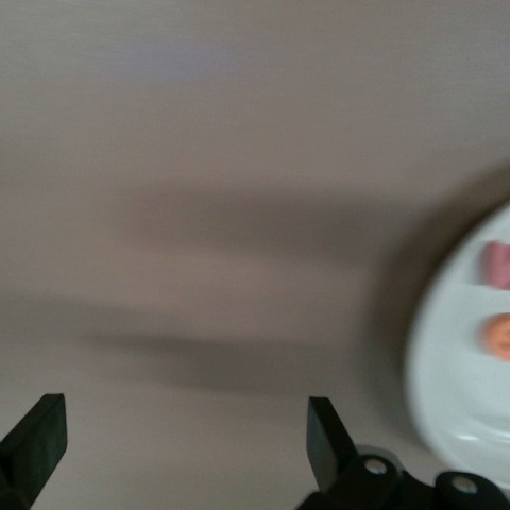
### How far to go forward till I'm level with the beige plate at (x=470, y=425)?
1. 1.3 cm
2. 4.1 cm
3. 7.3 cm
4. 2.3 cm
3

### is the beige plate at (x=470, y=425) on the gripper's right side
1. No
2. Yes
2

